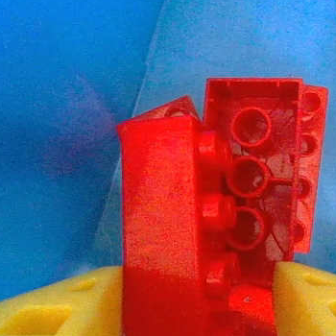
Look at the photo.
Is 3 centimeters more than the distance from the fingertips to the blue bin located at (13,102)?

No.

